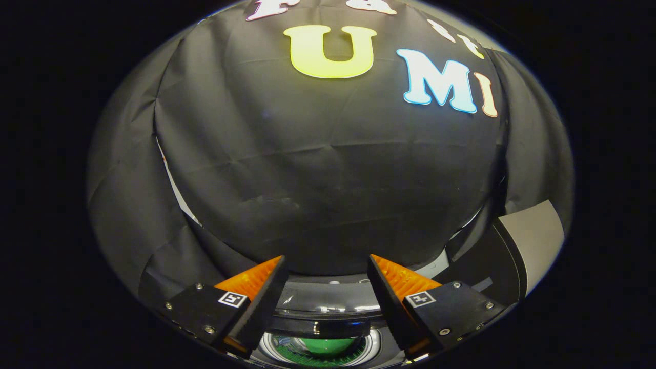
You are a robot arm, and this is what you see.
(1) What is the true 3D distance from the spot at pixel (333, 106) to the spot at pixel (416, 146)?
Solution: ~337 millimeters.
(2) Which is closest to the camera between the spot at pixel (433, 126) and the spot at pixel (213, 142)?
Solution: The spot at pixel (213, 142).
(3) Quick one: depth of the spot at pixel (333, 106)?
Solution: ~462 millimeters.
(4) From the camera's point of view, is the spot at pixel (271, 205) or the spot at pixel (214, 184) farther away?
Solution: The spot at pixel (271, 205).
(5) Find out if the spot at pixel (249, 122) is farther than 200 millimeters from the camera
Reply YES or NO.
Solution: YES.
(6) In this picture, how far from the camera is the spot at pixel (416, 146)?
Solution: ~539 millimeters.
